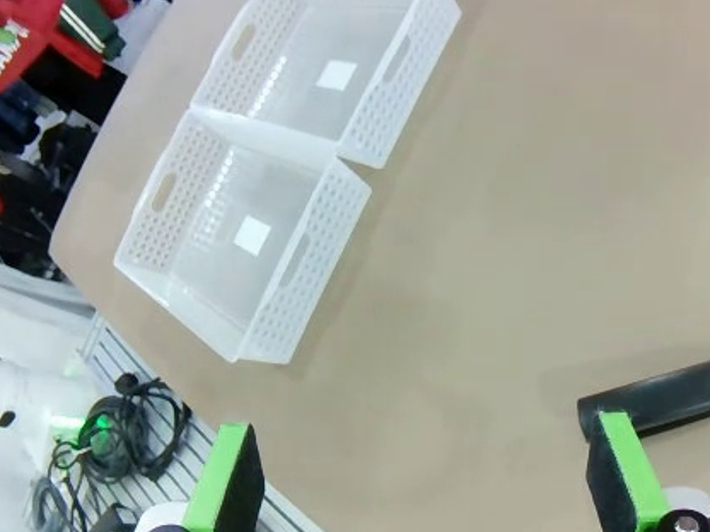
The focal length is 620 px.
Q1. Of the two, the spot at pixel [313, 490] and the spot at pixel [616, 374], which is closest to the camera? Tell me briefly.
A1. The spot at pixel [616, 374] is closest.

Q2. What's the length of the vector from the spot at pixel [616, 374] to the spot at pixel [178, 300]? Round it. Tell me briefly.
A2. Best guess: 46 cm.

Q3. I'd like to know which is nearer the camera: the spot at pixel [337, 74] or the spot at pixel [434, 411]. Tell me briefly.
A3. Closer: the spot at pixel [434, 411]

